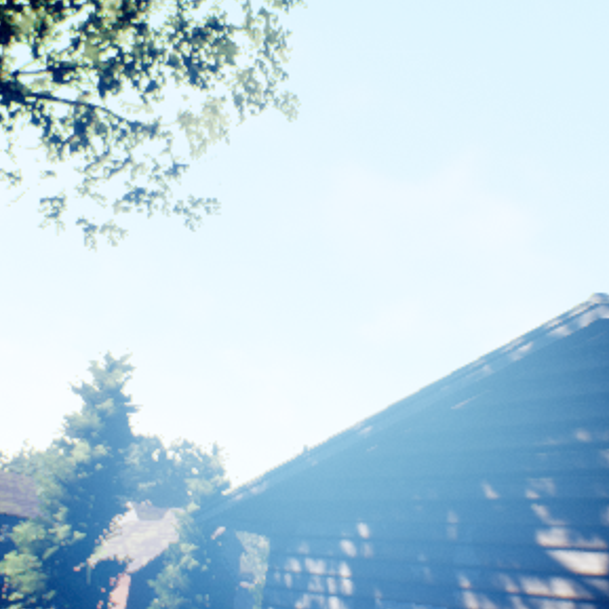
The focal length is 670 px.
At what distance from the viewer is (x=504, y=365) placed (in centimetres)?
745

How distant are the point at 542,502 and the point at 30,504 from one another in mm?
66182

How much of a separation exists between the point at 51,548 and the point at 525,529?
89.5 ft

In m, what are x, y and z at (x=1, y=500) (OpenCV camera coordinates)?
(-28.27, 18.59, 62.09)

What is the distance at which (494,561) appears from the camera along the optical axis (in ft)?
23.5

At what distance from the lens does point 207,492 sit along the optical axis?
36.9m

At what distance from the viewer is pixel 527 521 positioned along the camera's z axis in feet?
23.2

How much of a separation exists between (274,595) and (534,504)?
409 cm

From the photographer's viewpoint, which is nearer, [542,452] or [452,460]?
[542,452]

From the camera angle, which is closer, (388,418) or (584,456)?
(584,456)

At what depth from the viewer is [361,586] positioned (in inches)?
325

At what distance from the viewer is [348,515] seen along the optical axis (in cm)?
885

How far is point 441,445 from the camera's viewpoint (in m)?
8.24

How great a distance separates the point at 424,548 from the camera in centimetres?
783

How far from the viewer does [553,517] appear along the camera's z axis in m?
6.91

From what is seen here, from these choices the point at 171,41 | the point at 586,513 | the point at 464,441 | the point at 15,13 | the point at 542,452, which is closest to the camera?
the point at 586,513

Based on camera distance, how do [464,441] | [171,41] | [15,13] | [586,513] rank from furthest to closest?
[171,41]
[15,13]
[464,441]
[586,513]

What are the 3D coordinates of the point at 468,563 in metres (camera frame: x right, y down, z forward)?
(1.86, 2.95, 7.36)

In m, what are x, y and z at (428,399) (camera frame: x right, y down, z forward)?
(1.50, 1.18, 8.01)

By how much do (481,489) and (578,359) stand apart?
1840 millimetres

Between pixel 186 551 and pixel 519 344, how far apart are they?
32850 mm

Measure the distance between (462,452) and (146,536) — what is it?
172ft
